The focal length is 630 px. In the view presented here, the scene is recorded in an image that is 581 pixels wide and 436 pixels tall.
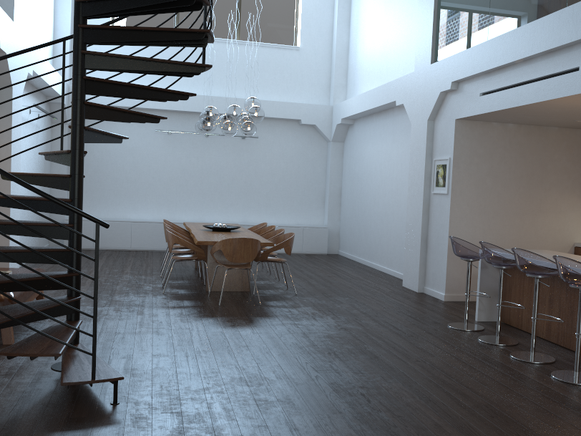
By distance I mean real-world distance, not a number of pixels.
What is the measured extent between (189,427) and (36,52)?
7548 mm

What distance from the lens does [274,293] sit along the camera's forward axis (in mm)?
8788

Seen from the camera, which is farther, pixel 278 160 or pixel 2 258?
pixel 278 160

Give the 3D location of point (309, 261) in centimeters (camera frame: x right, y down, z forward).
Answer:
(38, 88, 1275)

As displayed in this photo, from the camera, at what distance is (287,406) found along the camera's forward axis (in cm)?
425

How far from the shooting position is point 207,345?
5.79 meters

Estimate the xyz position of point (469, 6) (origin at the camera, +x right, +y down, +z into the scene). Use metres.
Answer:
(2.33, -2.75, 8.22)

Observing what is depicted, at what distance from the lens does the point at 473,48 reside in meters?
7.96

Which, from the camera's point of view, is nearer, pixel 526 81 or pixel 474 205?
pixel 526 81

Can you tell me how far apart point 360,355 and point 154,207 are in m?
9.11

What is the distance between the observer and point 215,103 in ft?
45.1

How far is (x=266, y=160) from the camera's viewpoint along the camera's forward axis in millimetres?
14346

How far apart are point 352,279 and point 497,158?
10.2ft

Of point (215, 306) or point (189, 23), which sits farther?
point (189, 23)

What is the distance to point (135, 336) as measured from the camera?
19.7 feet

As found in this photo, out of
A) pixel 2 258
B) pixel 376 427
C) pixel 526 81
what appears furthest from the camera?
pixel 526 81

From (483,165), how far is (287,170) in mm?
6366

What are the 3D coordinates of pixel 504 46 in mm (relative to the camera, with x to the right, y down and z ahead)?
(2458, -1976, 7241)

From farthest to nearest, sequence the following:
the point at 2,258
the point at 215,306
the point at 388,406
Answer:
the point at 215,306 → the point at 2,258 → the point at 388,406

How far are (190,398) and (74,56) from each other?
8.71ft

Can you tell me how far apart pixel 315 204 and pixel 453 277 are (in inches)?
246

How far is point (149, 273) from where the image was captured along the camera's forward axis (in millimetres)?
10132

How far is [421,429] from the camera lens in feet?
12.8
